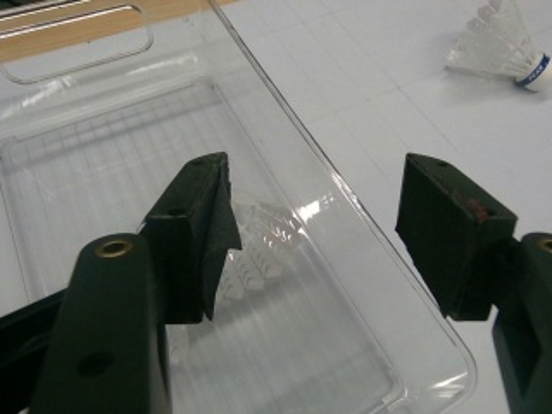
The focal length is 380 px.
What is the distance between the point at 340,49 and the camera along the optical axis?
0.312m

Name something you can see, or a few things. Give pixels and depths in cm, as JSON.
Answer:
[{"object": "handle cut-out", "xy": [68, 40], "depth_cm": 30.9}, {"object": "white shuttlecock", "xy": [266, 247], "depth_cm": 22.2}]

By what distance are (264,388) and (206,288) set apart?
0.122 m

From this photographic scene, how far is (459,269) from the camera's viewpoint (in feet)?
0.269

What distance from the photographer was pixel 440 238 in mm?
89

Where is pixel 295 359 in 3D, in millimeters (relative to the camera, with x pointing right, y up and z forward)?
(10, -79, 192)

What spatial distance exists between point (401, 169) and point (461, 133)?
0.204 feet

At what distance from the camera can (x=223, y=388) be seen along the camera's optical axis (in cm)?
18.5

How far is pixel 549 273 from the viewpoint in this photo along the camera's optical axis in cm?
6.4

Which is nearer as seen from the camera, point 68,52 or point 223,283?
point 223,283

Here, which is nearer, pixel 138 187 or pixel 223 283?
pixel 223 283

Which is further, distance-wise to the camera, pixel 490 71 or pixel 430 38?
pixel 430 38

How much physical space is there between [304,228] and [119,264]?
0.165 m

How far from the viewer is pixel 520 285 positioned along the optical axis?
2.76 inches

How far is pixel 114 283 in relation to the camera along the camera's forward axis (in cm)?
6.7

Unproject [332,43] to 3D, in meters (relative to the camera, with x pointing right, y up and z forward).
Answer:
(0.048, 0.139, 0.315)

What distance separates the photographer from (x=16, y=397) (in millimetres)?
67
